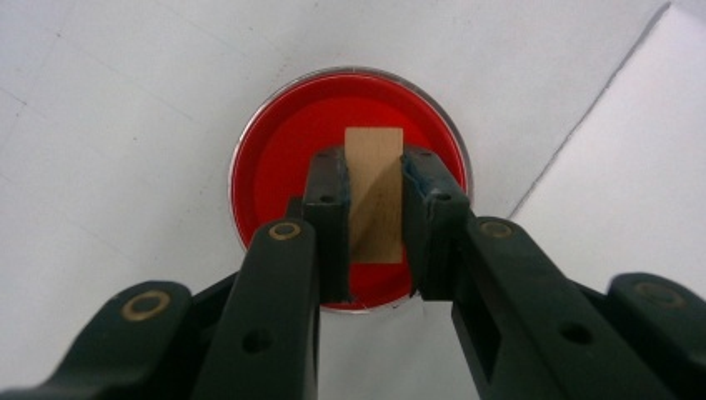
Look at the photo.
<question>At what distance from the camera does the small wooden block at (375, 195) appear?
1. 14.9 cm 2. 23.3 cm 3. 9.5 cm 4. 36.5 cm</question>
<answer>3</answer>
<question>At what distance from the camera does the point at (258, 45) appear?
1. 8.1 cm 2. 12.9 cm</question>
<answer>2</answer>
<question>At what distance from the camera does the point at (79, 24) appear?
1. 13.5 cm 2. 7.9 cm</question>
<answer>1</answer>
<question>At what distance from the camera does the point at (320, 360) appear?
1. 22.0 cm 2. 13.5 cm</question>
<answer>2</answer>
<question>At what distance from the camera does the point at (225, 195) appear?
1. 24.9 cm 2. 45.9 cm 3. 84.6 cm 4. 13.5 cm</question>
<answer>4</answer>
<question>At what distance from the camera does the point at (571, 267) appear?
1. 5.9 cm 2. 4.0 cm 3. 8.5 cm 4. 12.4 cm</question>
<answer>4</answer>
